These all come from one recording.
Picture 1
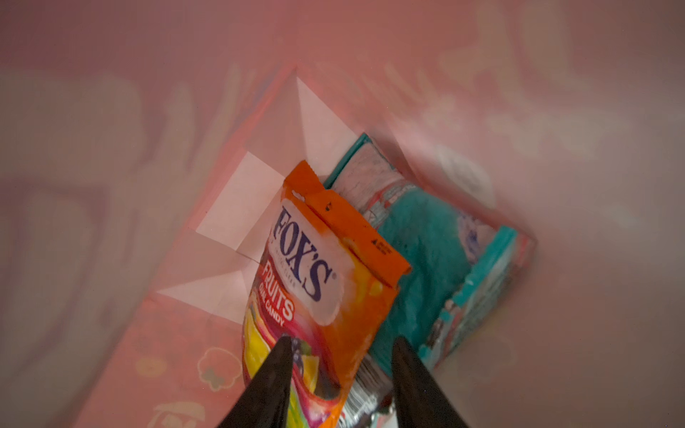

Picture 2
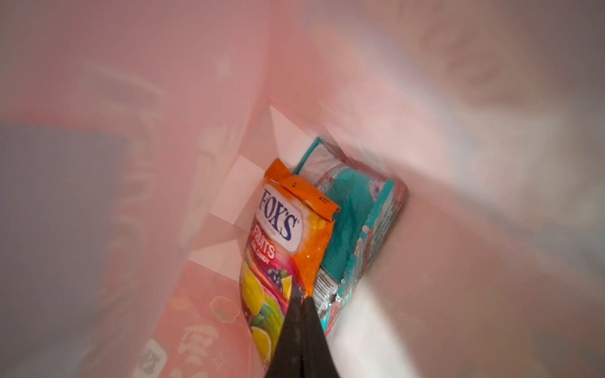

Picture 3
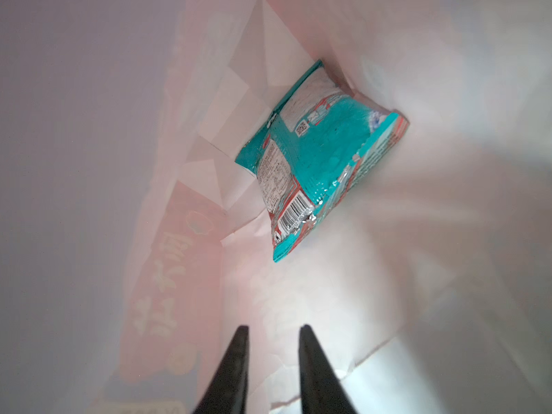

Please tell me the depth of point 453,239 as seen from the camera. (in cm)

16.2 cm

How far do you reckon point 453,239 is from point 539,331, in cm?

5.8 cm

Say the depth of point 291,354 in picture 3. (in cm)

21.9 cm

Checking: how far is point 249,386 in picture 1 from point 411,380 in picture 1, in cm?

4.7 cm

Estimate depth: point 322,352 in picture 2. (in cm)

6.4 cm

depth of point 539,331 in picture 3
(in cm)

13.1 cm

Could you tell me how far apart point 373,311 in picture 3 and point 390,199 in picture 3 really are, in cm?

8.4 cm

